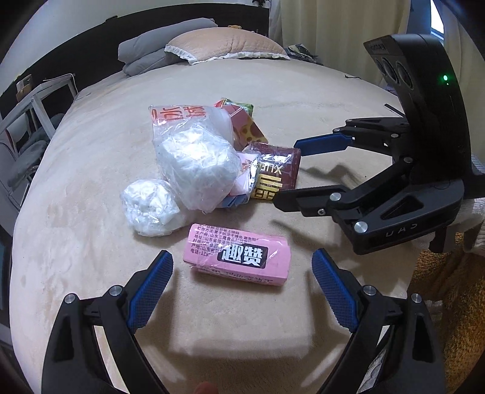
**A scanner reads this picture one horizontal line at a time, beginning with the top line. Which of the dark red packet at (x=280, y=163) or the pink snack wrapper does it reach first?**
the dark red packet

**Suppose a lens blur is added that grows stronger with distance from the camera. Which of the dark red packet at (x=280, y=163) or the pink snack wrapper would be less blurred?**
the pink snack wrapper

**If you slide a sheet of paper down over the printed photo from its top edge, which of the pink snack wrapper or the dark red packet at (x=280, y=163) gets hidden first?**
the dark red packet

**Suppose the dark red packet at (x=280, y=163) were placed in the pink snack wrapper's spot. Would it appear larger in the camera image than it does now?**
yes

